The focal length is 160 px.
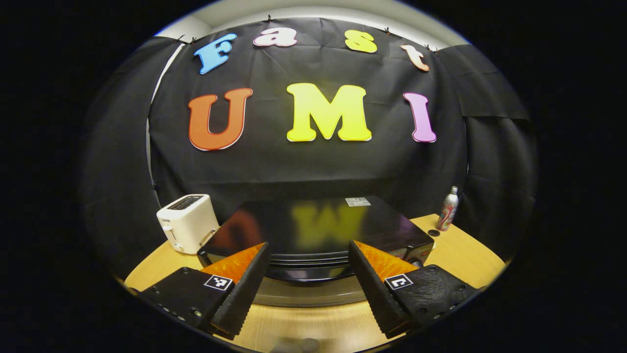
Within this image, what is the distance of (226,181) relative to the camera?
57.7 centimetres

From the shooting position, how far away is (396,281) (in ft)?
0.20

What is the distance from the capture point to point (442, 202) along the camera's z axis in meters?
0.70

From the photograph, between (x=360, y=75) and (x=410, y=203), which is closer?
(x=360, y=75)

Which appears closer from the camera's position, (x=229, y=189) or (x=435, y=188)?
(x=229, y=189)

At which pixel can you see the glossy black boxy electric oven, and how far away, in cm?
(313, 230), 22.2 cm

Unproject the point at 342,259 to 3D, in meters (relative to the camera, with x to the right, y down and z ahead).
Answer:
(0.035, 0.103, 0.156)

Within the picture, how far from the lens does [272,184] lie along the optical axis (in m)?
0.60

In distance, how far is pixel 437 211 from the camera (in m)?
0.71

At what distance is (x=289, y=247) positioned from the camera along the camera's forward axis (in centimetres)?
18.1

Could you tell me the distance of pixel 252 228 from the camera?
22.8cm

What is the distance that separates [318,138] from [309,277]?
54.8 centimetres

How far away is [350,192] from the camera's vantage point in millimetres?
631

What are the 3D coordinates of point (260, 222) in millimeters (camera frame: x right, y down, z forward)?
(-89, 82, 248)

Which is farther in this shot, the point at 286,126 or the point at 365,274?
the point at 286,126

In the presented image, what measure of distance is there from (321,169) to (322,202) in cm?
30.1

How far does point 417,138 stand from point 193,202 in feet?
3.20

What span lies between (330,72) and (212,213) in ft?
2.78
